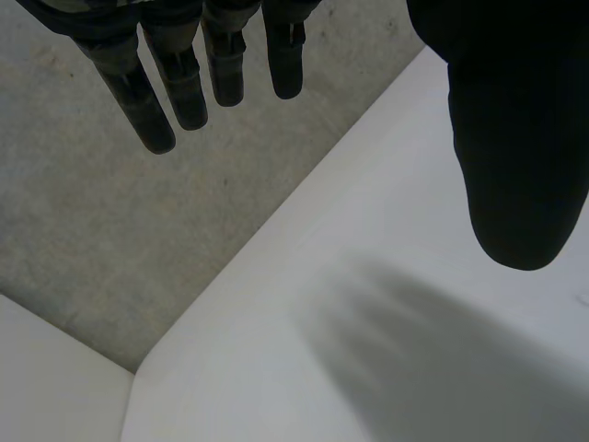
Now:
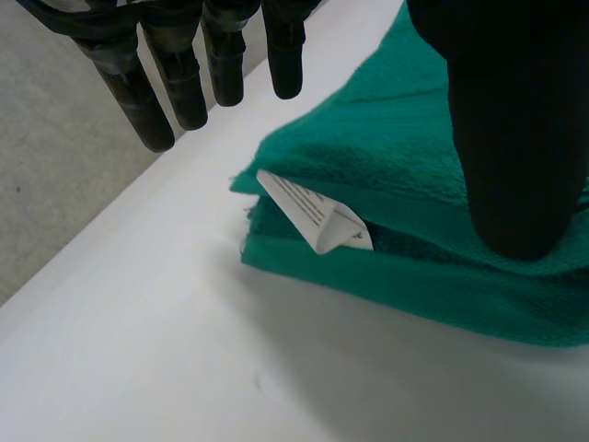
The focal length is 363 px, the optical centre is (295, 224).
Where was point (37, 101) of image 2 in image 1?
[239, 108]
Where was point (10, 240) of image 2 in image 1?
[220, 225]
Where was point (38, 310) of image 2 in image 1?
[253, 279]
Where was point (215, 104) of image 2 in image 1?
[379, 96]
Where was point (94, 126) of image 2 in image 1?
[280, 125]
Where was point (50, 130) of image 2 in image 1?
[248, 131]
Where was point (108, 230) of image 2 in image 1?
[299, 213]
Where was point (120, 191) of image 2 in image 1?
[299, 182]
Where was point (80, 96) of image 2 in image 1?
[270, 100]
